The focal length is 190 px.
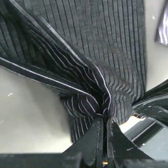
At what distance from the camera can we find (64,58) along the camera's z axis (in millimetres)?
157

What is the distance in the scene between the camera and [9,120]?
159 mm

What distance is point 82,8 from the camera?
0.555 ft

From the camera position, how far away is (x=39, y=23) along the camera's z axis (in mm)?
149

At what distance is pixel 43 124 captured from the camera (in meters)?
0.176

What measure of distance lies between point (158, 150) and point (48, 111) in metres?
0.203

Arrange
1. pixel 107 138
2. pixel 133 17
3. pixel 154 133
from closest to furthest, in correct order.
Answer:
pixel 107 138 < pixel 133 17 < pixel 154 133

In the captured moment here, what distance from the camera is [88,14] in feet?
0.567

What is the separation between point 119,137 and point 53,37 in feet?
0.304

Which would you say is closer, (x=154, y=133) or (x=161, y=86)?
(x=161, y=86)

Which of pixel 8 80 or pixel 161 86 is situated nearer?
pixel 8 80

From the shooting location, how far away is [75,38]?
0.168 meters

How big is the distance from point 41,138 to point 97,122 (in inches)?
2.89

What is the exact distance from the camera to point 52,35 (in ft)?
0.494

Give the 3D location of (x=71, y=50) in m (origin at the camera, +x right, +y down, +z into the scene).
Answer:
(-0.009, -0.026, 0.153)

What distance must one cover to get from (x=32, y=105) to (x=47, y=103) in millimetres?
13

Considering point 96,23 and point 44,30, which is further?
point 96,23

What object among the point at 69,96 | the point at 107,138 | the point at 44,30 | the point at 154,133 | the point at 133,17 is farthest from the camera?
the point at 154,133

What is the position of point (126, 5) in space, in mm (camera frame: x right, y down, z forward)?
(41, -77, 188)

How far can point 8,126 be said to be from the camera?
16.0cm

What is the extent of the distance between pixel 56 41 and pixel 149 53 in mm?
130

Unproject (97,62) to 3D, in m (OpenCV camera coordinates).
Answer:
(0.013, -0.019, 0.180)
